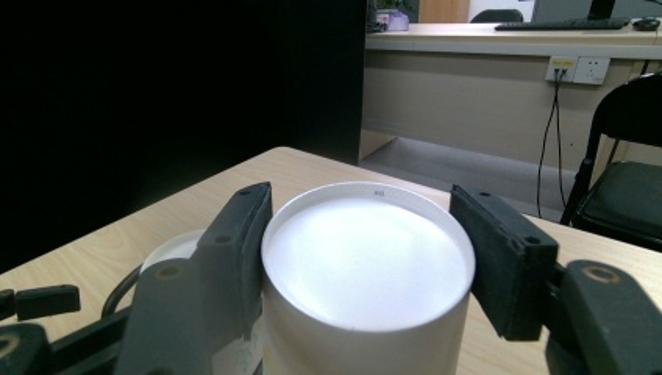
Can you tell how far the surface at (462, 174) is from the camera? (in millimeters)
1606 millimeters.
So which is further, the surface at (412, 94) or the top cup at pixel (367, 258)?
The surface at (412, 94).
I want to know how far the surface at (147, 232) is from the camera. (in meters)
0.46 meters.
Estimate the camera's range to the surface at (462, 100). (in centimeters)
147 centimeters.
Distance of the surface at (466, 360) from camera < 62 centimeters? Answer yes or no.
Yes.
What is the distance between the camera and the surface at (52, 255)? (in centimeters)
43 centimeters.
